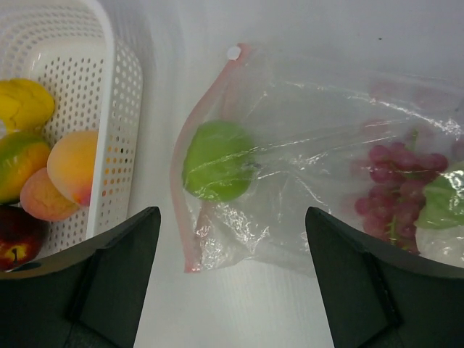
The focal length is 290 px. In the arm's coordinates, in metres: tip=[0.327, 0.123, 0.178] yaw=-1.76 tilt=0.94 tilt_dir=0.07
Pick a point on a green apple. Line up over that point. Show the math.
Green apple: at (218, 170)
Where the gripper would land: (284, 198)
Gap right in the image ≈ -0.049 m
Gap up in the image ≈ 0.027 m
Image right, in the arm's axes = (cos(yaw), sin(yaw)) = (cos(-1.76), sin(-1.76)) = (-0.188, -0.982)
Image up, in the arm's axes = (-sin(yaw), cos(yaw)) = (0.982, -0.188)
Move = gap right * image right + gap up * image up = -0.049 * (-0.188, -0.982) + 0.027 * (0.982, -0.188) = (0.036, 0.043) m
Goal = tip + move = (0.327, 0.123) + (0.036, 0.043) = (0.363, 0.166) m
Length of the move = sqrt(0.036^2 + 0.043^2) = 0.056 m
Lined up before the move (within 0.02 m)? 0.056 >= 0.02, so no
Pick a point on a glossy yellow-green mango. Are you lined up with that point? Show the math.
Glossy yellow-green mango: at (25, 152)
Where the gripper would land: (284, 198)
Gap right in the image ≈ -0.296 m
Gap up in the image ≈ 0.055 m
Image right, in the arm's axes = (cos(yaw), sin(yaw)) = (cos(-1.76), sin(-1.76)) = (-0.188, -0.982)
Image up, in the arm's axes = (-sin(yaw), cos(yaw)) = (0.982, -0.188)
Move = gap right * image right + gap up * image up = -0.296 * (-0.188, -0.982) + 0.055 * (0.982, -0.188) = (0.110, 0.280) m
Goal = tip + move = (0.327, 0.123) + (0.110, 0.280) = (0.437, 0.403) m
Length of the move = sqrt(0.110^2 + 0.280^2) = 0.301 m
Lined up (within 0.02 m)? 0.301 >= 0.02, so no
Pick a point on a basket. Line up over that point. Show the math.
Basket: at (61, 45)
Where the gripper would land: (284, 198)
Gap right in the image ≈ -0.292 m
Gap up in the image ≈ 0.206 m
Image right, in the arm's axes = (cos(yaw), sin(yaw)) = (cos(-1.76), sin(-1.76)) = (-0.188, -0.982)
Image up, in the arm's axes = (-sin(yaw), cos(yaw)) = (0.982, -0.188)
Move = gap right * image right + gap up * image up = -0.292 * (-0.188, -0.982) + 0.206 * (0.982, -0.188) = (0.257, 0.248) m
Goal = tip + move = (0.327, 0.123) + (0.257, 0.248) = (0.584, 0.371) m
Length of the move = sqrt(0.257^2 + 0.248^2) = 0.357 m
Lined up before the move (within 0.02 m)? 0.357 >= 0.02, so no
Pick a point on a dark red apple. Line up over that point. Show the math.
Dark red apple: at (23, 233)
Where the gripper would land: (284, 198)
Gap right in the image ≈ -0.315 m
Gap up in the image ≈ -0.044 m
Image right, in the arm's axes = (cos(yaw), sin(yaw)) = (cos(-1.76), sin(-1.76)) = (-0.188, -0.982)
Image up, in the arm's axes = (-sin(yaw), cos(yaw)) = (0.982, -0.188)
Move = gap right * image right + gap up * image up = -0.315 * (-0.188, -0.982) + (-0.044) * (0.982, -0.188) = (0.016, 0.318) m
Goal = tip + move = (0.327, 0.123) + (0.016, 0.318) = (0.343, 0.441) m
Length of the move = sqrt(0.016^2 + 0.318^2) = 0.318 m
Lined up before the move (within 0.02 m)? 0.318 >= 0.02, so no
